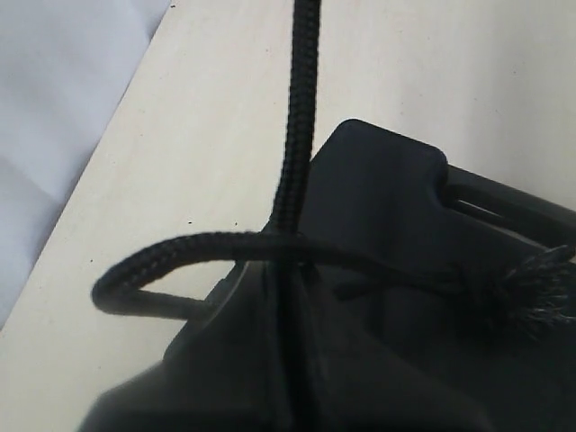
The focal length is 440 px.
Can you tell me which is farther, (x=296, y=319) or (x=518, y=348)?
(x=518, y=348)

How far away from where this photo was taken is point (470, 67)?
408 mm

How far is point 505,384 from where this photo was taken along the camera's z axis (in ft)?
0.693

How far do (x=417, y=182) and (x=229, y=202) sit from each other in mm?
178

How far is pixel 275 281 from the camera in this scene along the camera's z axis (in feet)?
0.333

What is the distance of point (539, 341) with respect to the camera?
0.715 feet

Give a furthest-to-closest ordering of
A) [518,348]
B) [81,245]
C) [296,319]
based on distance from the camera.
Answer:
1. [81,245]
2. [518,348]
3. [296,319]

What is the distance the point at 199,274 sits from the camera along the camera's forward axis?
36.0 cm

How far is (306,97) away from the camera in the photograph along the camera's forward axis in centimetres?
11.7

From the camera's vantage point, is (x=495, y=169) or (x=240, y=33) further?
(x=240, y=33)

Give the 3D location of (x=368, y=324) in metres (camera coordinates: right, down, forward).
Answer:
(0.044, 0.069, 0.238)

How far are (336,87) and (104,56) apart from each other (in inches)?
10.32

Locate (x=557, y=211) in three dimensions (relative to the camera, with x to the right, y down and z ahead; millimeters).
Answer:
(161, 9, 265)

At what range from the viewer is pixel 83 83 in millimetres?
469

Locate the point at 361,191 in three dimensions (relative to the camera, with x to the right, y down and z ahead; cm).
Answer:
(4.8, -0.3, 28.3)

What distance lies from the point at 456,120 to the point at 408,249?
0.171 meters

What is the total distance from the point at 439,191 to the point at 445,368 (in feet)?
0.364

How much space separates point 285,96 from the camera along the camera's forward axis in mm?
451

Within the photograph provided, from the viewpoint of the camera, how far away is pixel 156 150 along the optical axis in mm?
460

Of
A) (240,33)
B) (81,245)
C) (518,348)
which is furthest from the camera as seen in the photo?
(240,33)

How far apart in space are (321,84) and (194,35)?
8.19 inches

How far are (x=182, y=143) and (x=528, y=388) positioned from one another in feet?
1.181

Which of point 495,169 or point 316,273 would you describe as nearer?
point 316,273
